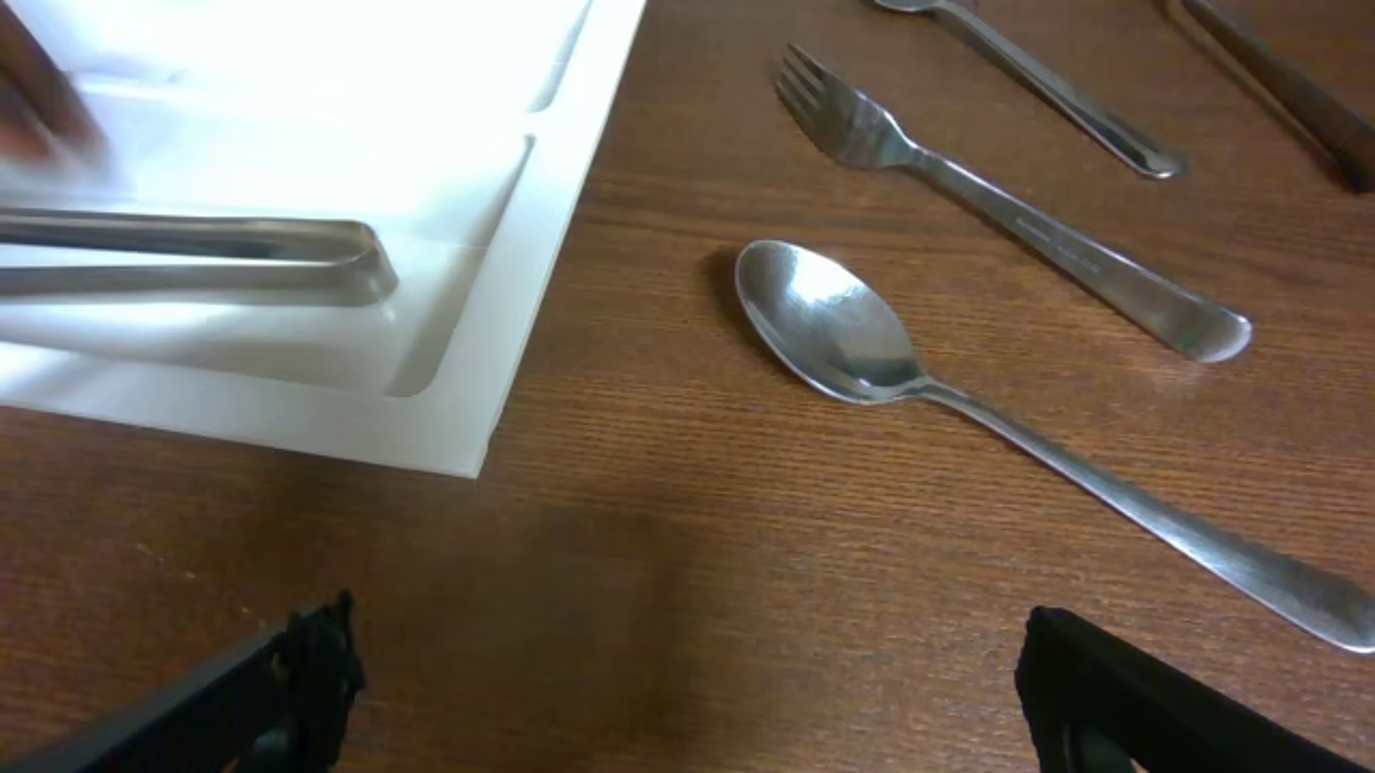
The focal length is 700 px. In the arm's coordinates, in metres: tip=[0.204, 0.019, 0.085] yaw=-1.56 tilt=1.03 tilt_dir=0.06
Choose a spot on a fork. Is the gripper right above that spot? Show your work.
Fork: pixel (847, 125)
Going straight down, the gripper lands at: (708, 735)
Gap right in the picture ~ 0.057 m
Gap up in the picture ~ 0.210 m
Picture right, in the arm's axes = (cos(yaw), sin(yaw)) = (cos(-1.56), sin(-1.56)) = (0.011, -1.000)
Picture up, in the arm's axes = (-sin(yaw), cos(yaw)) = (1.000, 0.011)
Move = gap right * picture right + gap up * picture up = 0.057 * (0.011, -1.000) + 0.210 * (1.000, 0.011) = (0.211, -0.055) m
New position = tip + move = (0.204, 0.019) + (0.211, -0.055) = (0.415, -0.036) m
Length of the move = sqrt(0.211**2 + (-0.055)**2) = 0.218 m
Lined up (within 0.02 m)? 0.218 >= 0.02, so no
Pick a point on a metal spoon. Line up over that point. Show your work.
Metal spoon: pixel (1124, 140)
Going straight down, the gripper lands at: (708, 735)
Gap right in the picture ~ 0.166 m
Gap up in the picture ~ 0.207 m
Picture right, in the arm's axes = (cos(yaw), sin(yaw)) = (cos(-1.56), sin(-1.56)) = (0.011, -1.000)
Picture up, in the arm's axes = (-sin(yaw), cos(yaw)) = (1.000, 0.011)
Move = gap right * picture right + gap up * picture up = 0.166 * (0.011, -1.000) + 0.207 * (1.000, 0.011) = (0.209, -0.164) m
New position = tip + move = (0.204, 0.019) + (0.209, -0.164) = (0.413, -0.145) m
Length of the move = sqrt(0.209**2 + (-0.164)**2) = 0.266 m
Lined up before the move (within 0.02 m)? 0.266 >= 0.02, so no
